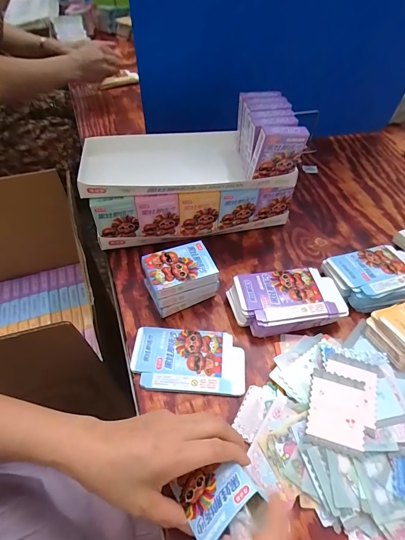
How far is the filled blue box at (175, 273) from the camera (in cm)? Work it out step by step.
Endpoints: (145, 278), (212, 259)
Actual size ≈ 9.8 cm
Size in the image = sqrt((212 - 145)^2 + (278 - 259)^2) = 70 px
Focal length ≈ 320 px
Depth = focal length * actual size / size in the image = 320 * 9.8 / 70 = 44.8 cm
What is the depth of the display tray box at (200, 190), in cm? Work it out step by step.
Endpoints: (80, 196), (298, 171)
Actual size ≈ 39.0 cm
Size in the image = sqrt((298 - 80)^2 + (196 - 171)^2) = 219 px
Depth = focal length * actual size / size in the image = 320 * 39.0 / 219 = 57.0 cm
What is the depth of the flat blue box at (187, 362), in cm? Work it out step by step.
Endpoints: (131, 356), (245, 365)
Actual size ≈ 15.4 cm
Size in the image = sqrt((245 - 131)^2 + (365 - 356)^2) = 114 px
Depth = focal length * actual size / size in the image = 320 * 15.4 / 114 = 43.2 cm
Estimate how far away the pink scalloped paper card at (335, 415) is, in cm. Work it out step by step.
Endpoints: (334, 374), (334, 446)
Actual size ≈ 8.5 cm
Size in the image = 446 - 374 = 72 px
Depth = focal length * actual size / size in the image = 320 * 8.5 / 72 = 37.8 cm
